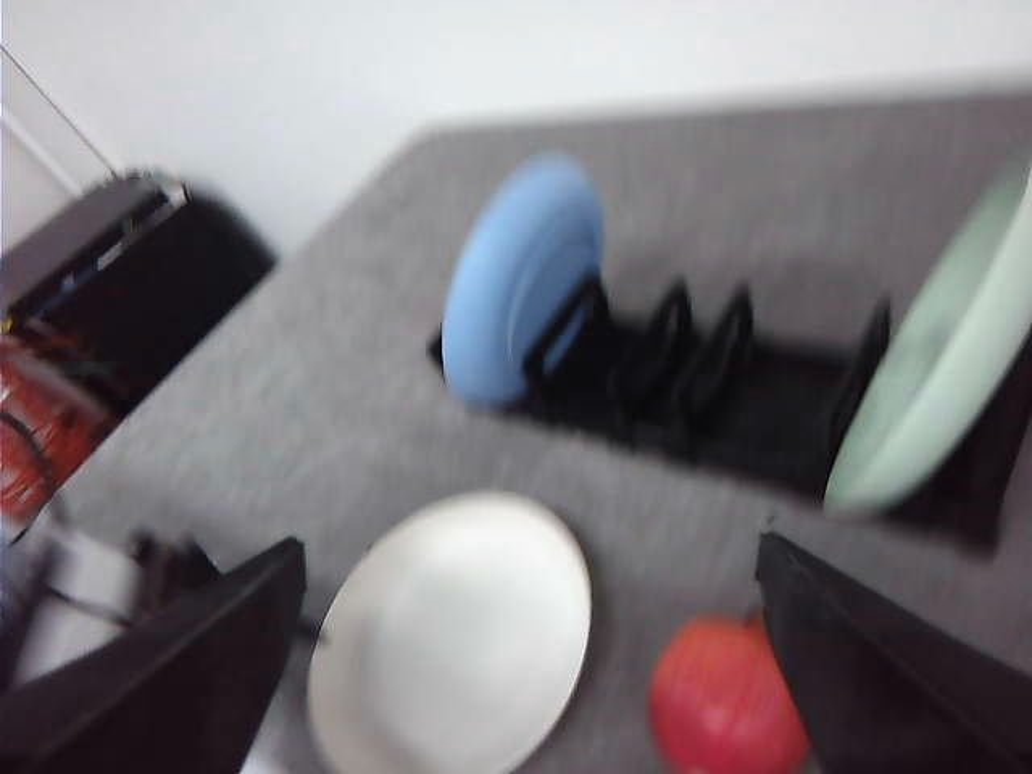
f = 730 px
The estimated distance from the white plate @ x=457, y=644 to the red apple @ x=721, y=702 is 208 millimeters.
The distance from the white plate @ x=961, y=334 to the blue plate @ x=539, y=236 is 266 millimeters.
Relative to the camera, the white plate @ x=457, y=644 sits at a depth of 484 millimeters.
